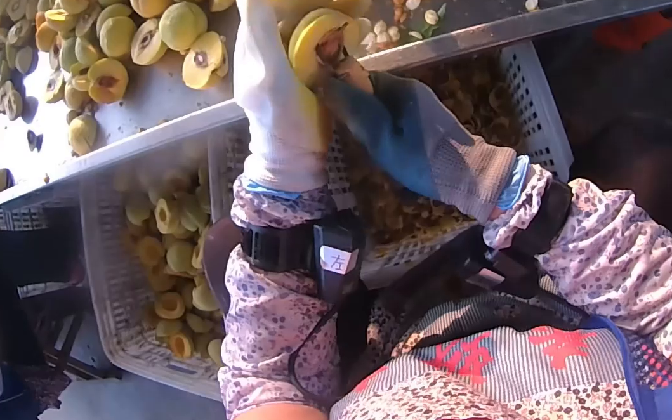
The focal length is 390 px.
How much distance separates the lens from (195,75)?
1.269 ft

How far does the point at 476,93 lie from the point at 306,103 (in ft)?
1.440

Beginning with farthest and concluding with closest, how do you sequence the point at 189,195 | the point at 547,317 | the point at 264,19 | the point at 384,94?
the point at 189,195 > the point at 547,317 > the point at 384,94 > the point at 264,19

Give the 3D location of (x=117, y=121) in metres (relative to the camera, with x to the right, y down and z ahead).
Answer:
(-0.307, -0.106, 0.472)

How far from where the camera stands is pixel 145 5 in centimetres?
39.2

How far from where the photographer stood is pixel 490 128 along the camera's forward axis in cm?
59.3

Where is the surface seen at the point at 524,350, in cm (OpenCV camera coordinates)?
(12.3, 10.2, 23.3)

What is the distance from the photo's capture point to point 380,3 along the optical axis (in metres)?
0.358

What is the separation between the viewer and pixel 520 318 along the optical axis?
1.089ft

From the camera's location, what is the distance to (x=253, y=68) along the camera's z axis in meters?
0.222

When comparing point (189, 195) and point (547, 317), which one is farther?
point (189, 195)

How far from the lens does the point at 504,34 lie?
0.280 m

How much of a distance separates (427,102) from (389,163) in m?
0.050

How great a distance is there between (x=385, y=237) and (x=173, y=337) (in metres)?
0.465

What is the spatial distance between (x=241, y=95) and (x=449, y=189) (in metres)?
0.150

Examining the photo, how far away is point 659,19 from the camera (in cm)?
41.7

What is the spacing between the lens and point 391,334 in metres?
0.401

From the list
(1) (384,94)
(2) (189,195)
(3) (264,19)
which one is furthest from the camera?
(2) (189,195)

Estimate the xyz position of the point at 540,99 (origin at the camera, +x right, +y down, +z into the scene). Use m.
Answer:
(0.264, -0.135, 0.439)

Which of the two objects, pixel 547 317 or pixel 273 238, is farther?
pixel 547 317

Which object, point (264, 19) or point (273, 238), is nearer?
point (264, 19)

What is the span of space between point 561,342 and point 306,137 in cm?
22.3

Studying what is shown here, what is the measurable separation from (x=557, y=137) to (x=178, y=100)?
47.3 centimetres
